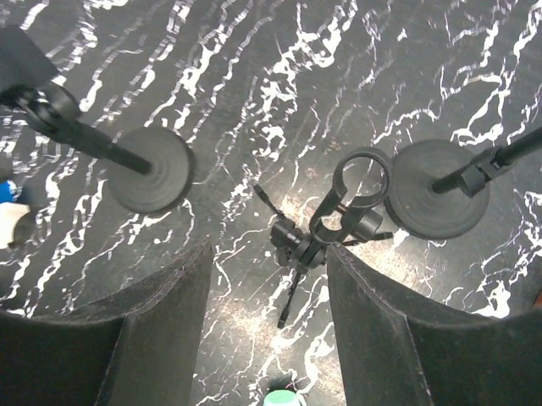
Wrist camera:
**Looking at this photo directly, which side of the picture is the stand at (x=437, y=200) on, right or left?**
right

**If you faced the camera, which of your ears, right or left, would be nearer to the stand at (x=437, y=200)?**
left

